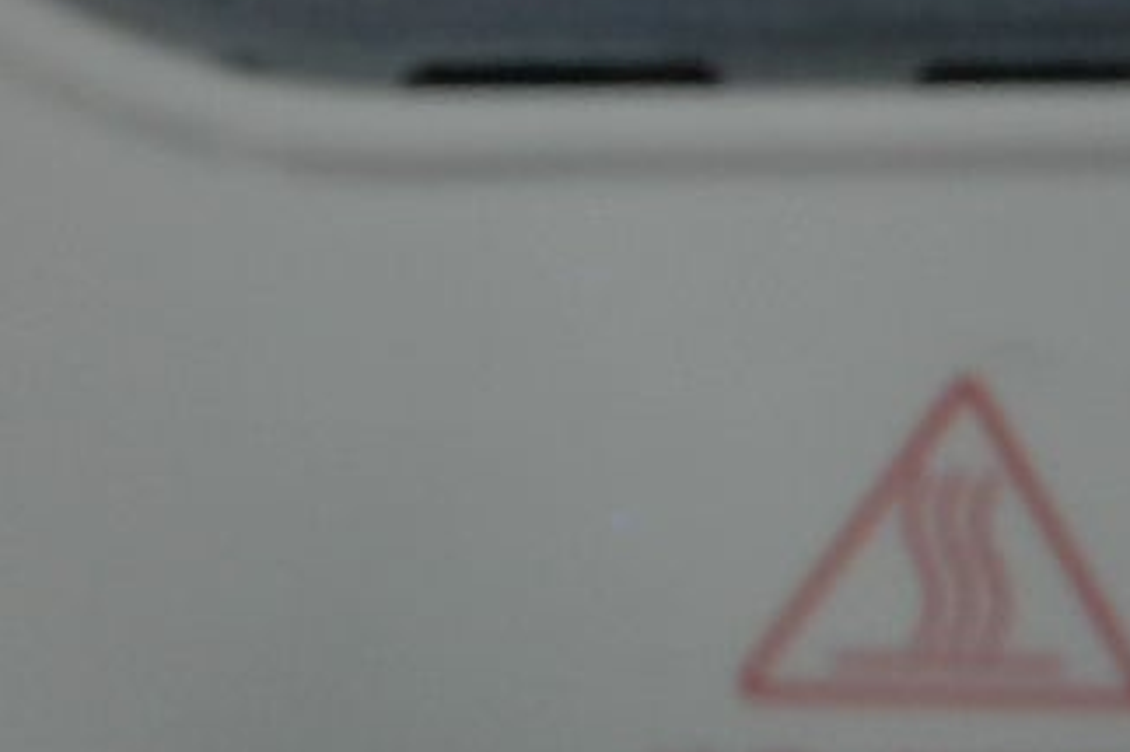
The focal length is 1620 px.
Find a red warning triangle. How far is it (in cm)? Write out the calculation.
Pixel: (953, 592)
Endpoints: (944, 706), (950, 391)
Apparent size = sqrt((950 - 944)**2 + (706 - 391)**2) = 315 px
Real size ~ 1.3 cm
Depth = focal length * real size / apparent size = 1620 * 1.3 / 315 = 6.7 cm
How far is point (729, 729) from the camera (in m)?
0.07
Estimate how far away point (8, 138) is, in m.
0.07
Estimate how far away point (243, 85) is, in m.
0.07
